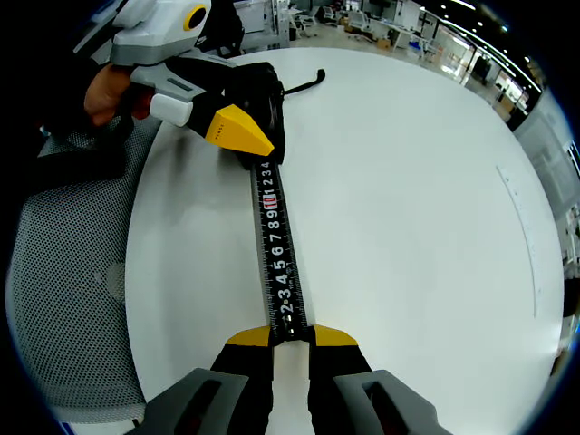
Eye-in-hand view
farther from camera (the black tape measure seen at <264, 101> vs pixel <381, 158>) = Pixel <381, 158>
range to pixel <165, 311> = 5 inches
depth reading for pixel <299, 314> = 4 inches
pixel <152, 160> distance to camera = 8 inches
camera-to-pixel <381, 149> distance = 7 inches
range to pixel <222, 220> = 6 inches
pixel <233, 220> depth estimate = 6 inches
